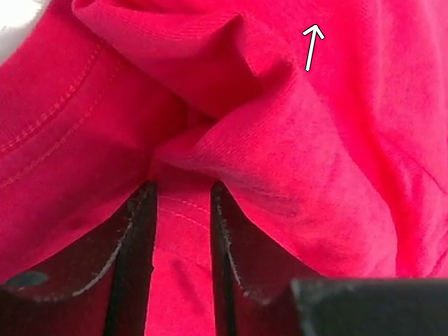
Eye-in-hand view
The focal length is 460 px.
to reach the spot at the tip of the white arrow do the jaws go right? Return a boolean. True
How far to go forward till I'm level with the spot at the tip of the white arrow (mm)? Around 40 mm
